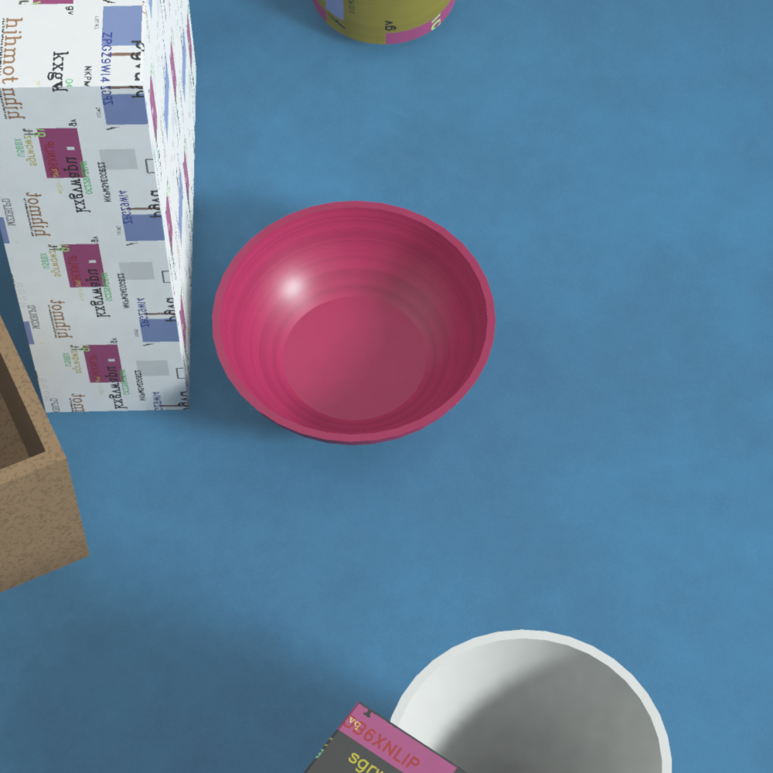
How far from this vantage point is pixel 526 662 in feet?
2.54

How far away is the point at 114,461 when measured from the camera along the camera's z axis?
89.9 centimetres

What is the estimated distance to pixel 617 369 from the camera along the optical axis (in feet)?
3.01

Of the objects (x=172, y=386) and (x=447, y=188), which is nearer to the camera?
(x=172, y=386)

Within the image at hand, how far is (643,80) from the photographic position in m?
0.99

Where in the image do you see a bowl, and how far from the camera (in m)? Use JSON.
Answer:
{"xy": [353, 322], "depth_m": 0.924}

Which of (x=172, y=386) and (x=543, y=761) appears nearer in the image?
(x=543, y=761)

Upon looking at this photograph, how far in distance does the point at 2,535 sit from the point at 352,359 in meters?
0.16

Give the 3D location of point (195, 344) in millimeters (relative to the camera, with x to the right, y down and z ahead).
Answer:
(-74, -16, 924)

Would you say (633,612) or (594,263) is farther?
(594,263)

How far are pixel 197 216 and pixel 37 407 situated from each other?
0.515 ft

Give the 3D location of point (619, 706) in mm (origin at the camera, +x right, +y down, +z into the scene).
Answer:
(75, 103, 767)

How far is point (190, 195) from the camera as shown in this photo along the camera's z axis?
3.088 ft

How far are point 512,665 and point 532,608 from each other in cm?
9.4

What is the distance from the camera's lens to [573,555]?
2.883 ft

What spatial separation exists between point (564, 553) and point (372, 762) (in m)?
0.28

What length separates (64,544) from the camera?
863mm

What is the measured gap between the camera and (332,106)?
982 mm
